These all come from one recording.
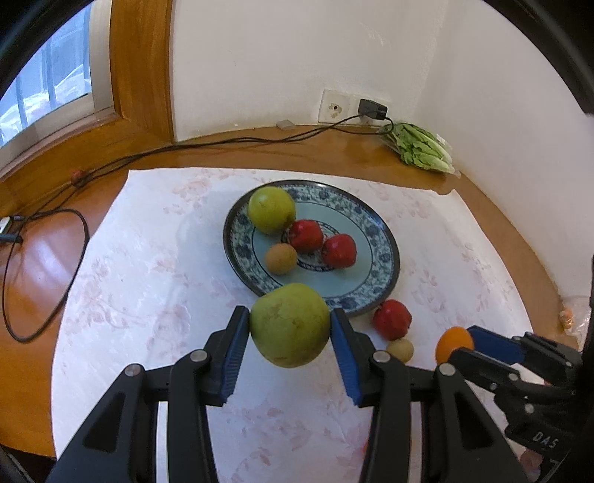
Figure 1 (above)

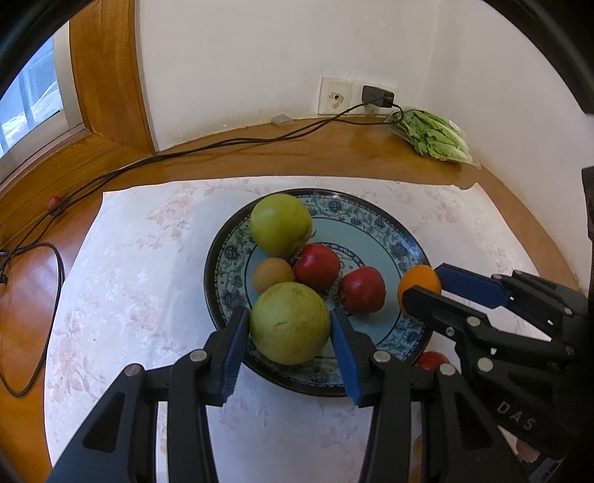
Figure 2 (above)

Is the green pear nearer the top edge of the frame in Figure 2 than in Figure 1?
yes
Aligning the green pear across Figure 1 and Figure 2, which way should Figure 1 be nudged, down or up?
up
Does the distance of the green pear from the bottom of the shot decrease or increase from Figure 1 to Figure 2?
increase
